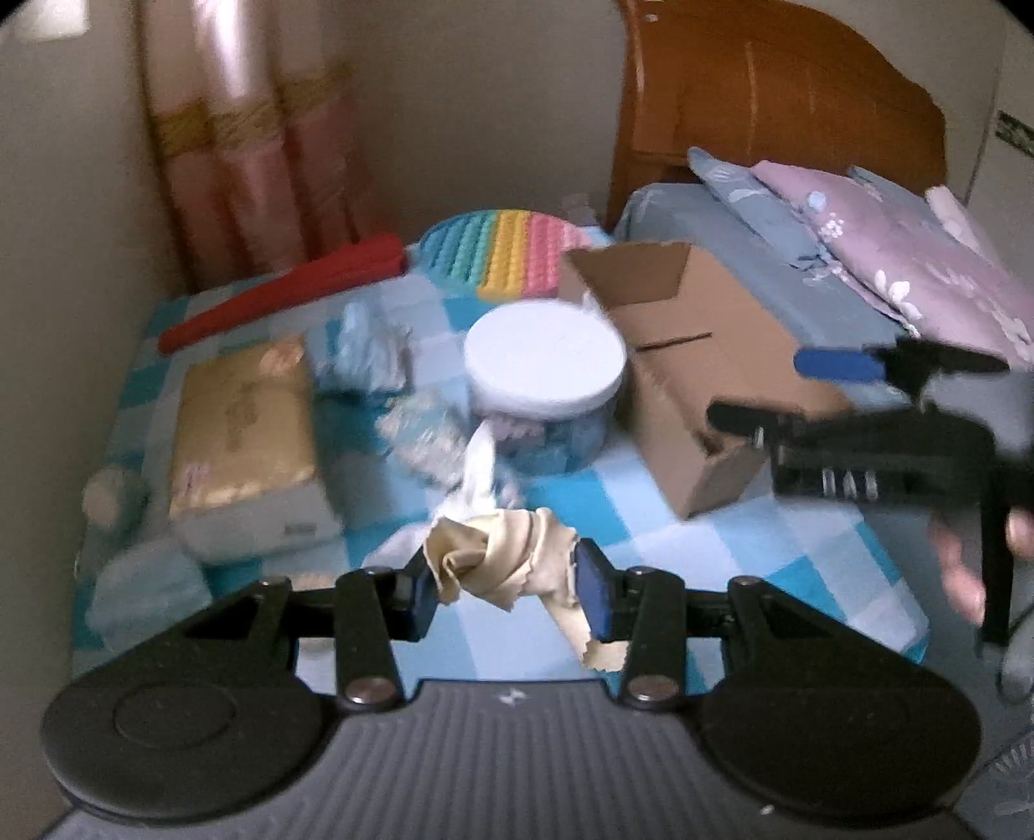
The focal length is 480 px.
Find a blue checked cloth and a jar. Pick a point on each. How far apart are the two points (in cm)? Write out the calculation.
Blue checked cloth: at (816, 549), depth ≈ 26.9 cm
Jar: at (543, 366), depth ≈ 27.3 cm
Difference across the image ≈ 21.8 cm
Depth difference = 27.3 - 26.9 = 0.4 cm
Distance = √(difference across the image² + depth difference²) = √(21.8² + 0.4²) = 21.8 cm
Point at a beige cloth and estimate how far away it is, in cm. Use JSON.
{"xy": [504, 555], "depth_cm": 13.4}
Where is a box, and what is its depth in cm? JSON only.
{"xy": [245, 485], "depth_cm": 22.0}
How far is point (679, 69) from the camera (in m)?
0.84
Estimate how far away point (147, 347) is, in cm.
39.0
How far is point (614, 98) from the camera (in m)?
0.99
